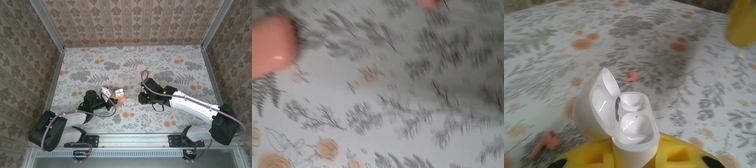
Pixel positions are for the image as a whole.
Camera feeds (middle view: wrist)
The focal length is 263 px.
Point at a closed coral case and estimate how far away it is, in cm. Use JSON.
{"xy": [263, 44], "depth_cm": 21.2}
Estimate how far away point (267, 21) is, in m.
0.212
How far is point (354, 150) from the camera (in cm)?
20.9
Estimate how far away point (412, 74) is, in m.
0.193
